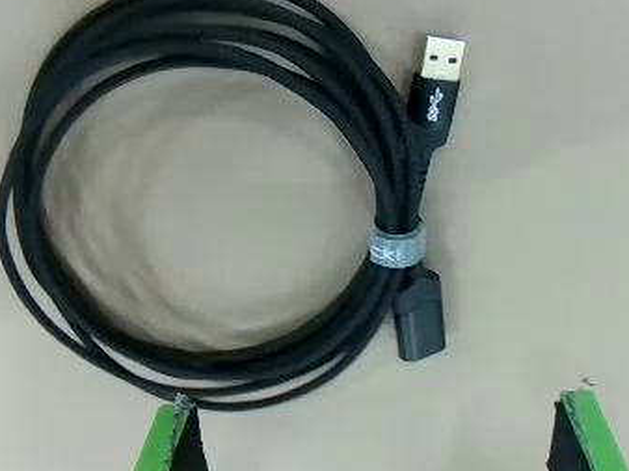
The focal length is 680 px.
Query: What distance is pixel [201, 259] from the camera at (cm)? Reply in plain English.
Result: The camera sees pixel [201, 259] at a depth of 24.3 centimeters.
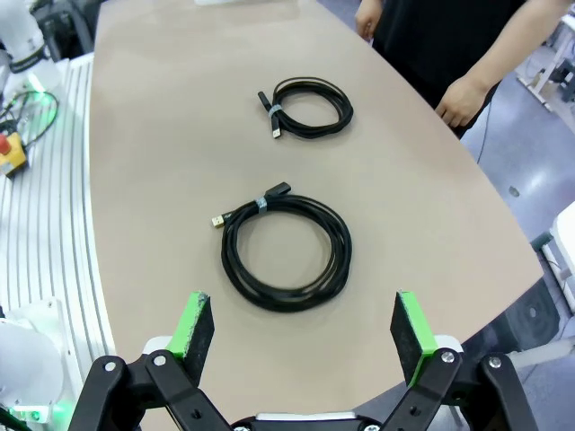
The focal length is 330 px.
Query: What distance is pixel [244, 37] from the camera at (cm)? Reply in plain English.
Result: The camera sees pixel [244, 37] at a depth of 62.4 centimeters.
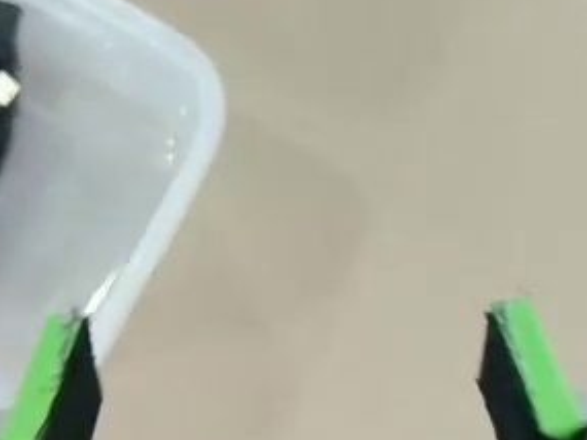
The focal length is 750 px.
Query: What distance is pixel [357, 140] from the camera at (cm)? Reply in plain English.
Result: The camera sees pixel [357, 140] at a depth of 44.3 centimeters.
